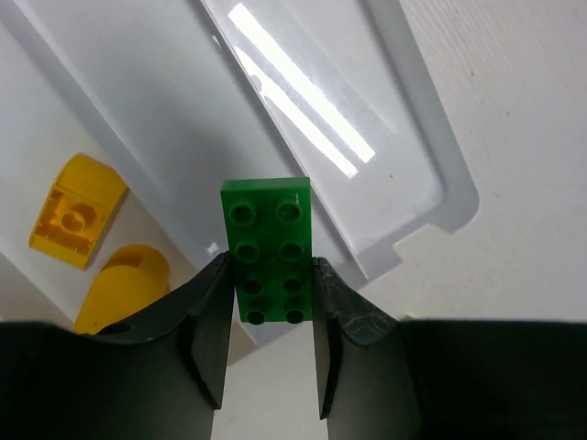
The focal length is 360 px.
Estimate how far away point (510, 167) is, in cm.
24.4
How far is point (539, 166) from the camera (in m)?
0.247
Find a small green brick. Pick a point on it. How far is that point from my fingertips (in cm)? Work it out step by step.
Where the fingertips would meet: at (273, 264), depth ≈ 14.9 cm
Small green brick: at (268, 211), depth ≈ 12.9 cm
Ahead = object depth - fingertip depth = 12.9 - 14.9 = -2.0 cm
Right of the fingertips ≈ -0.1 cm
Down from the fingertips ≈ -2.1 cm
Straight-line distance = sqrt(ahead^2 + right^2 + down^2) = sqrt((-2.0)^2 + (-0.1)^2 + (-2.1)^2) = 2.9 cm
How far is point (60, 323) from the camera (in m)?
0.234
